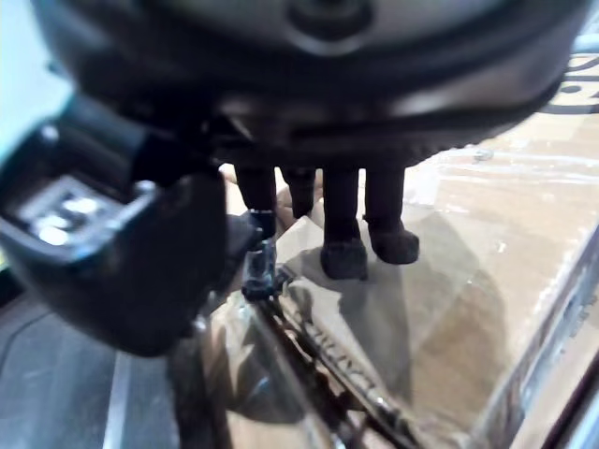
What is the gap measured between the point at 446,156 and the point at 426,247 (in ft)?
0.249

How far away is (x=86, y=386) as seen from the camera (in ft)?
0.425

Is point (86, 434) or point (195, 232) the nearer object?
point (195, 232)

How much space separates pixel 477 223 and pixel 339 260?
65 mm

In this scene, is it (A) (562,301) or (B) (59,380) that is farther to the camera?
(B) (59,380)

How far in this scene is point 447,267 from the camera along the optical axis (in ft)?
0.360

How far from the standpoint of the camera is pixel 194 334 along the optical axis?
0.443ft

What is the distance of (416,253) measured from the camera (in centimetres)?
10.7

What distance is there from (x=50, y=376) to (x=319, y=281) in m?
0.143

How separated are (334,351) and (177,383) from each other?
7.0 cm

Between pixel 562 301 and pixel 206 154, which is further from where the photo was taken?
pixel 562 301

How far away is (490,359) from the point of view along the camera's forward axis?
8.4 cm

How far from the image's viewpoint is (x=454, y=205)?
0.447 ft

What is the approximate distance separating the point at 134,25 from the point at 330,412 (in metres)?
0.104

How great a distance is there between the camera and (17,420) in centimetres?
12.3

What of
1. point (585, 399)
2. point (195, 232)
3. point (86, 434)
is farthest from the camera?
point (86, 434)

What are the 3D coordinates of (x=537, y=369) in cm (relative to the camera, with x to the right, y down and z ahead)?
(7.0, 4.2, 8.5)

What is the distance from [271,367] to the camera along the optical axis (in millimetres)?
103

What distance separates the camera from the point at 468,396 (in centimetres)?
7.9

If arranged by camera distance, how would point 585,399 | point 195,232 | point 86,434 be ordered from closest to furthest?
point 195,232, point 585,399, point 86,434

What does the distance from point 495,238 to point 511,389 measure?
0.058m

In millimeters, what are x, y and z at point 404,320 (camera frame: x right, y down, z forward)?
(35, 31, 99)

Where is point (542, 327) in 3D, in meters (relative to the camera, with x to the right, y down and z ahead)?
(0.075, 0.030, 0.090)
